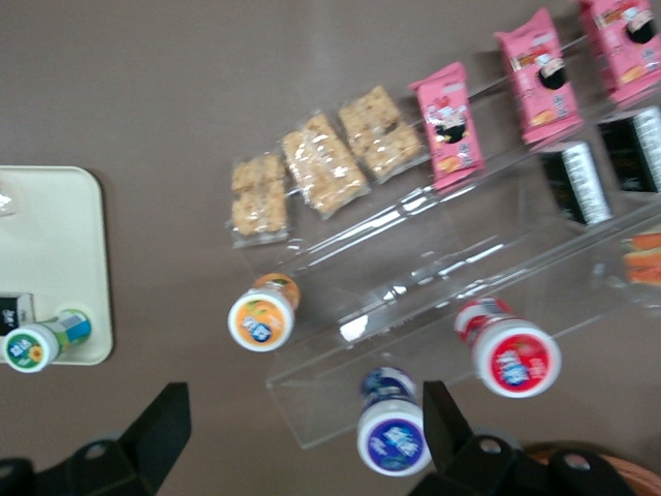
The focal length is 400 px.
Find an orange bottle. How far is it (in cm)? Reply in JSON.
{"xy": [261, 313], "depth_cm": 35.0}
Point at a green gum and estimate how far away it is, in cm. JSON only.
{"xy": [38, 340], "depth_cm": 45.8}
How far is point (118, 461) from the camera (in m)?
0.092
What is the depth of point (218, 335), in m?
0.536
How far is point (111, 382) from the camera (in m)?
0.554
